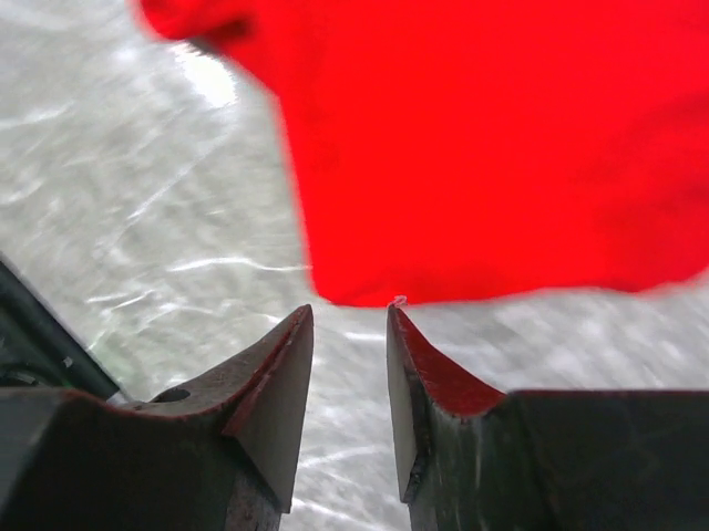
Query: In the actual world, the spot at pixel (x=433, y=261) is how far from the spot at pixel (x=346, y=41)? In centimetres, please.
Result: Approximately 11.2 cm
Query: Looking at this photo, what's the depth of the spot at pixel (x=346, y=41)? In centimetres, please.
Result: Approximately 19.4 cm
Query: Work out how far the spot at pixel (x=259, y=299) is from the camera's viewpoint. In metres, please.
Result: Approximately 0.241 m
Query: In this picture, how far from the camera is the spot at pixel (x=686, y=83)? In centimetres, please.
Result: Approximately 19.2 cm
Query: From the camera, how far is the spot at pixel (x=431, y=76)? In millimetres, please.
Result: Approximately 196 mm
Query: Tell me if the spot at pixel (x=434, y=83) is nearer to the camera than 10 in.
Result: Yes
